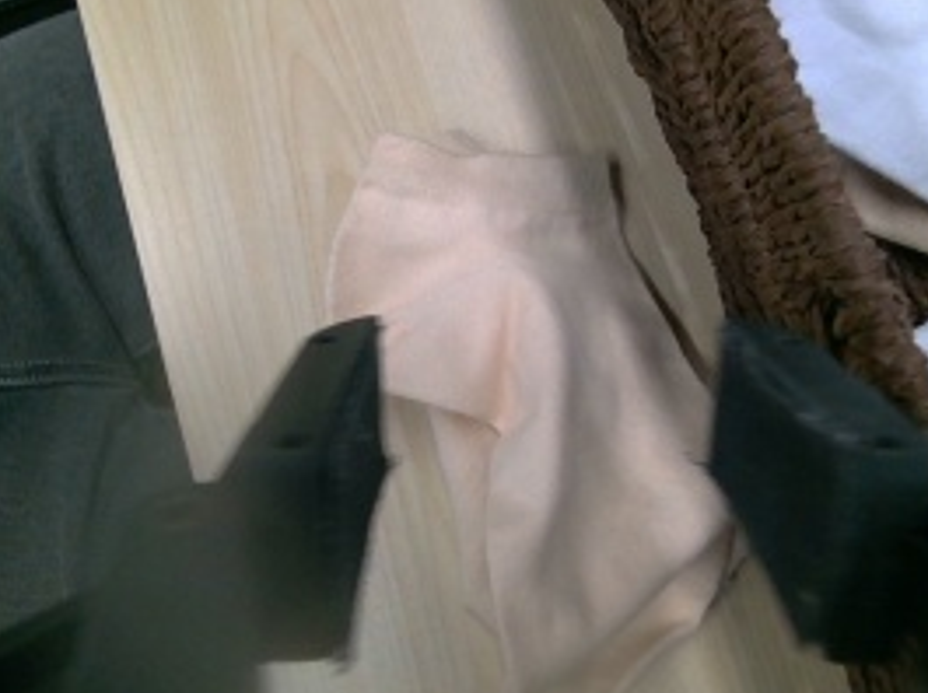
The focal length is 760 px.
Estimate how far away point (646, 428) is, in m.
0.198
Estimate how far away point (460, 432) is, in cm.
22.4
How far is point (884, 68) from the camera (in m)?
0.192
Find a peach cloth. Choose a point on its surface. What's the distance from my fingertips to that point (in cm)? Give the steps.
Where the fingertips would meet: at (542, 372), depth ≈ 11.2 cm
Peach cloth: at (481, 250), depth ≈ 20.5 cm
Ahead = object depth - fingertip depth = 20.5 - 11.2 = 9.3 cm
Right of the fingertips ≈ -0.9 cm
Down from the fingertips ≈ -2.7 cm
Total distance = √(ahead² + right² + down²) = √(9.3² + (-0.9)² + (-2.7)²) = 9.7 cm
